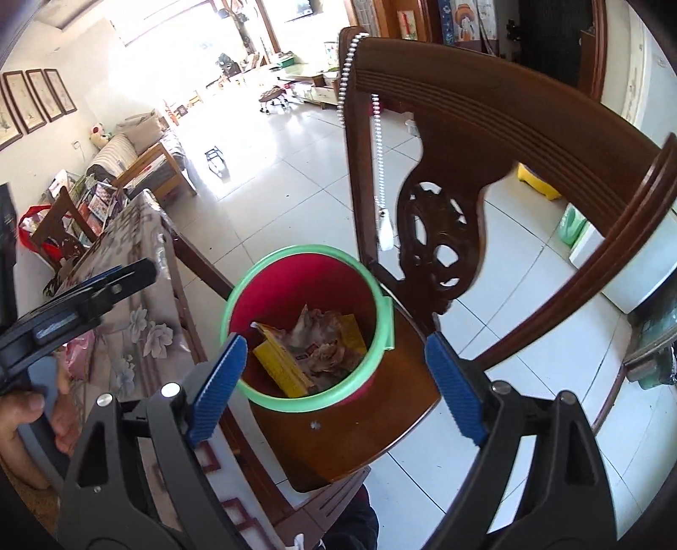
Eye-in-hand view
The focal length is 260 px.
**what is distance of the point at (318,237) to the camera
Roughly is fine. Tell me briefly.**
The range from the camera to the point at (318,237) is 1.3 m.

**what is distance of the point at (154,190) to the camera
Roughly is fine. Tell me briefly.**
The range from the camera to the point at (154,190) is 1.8 m.

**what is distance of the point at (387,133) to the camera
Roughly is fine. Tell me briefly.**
The range from the camera to the point at (387,133) is 1.8 m.

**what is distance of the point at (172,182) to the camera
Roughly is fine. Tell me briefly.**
The range from the camera to the point at (172,182) is 1.8 m.

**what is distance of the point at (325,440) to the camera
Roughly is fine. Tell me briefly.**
The range from the camera to the point at (325,440) is 0.4 m.

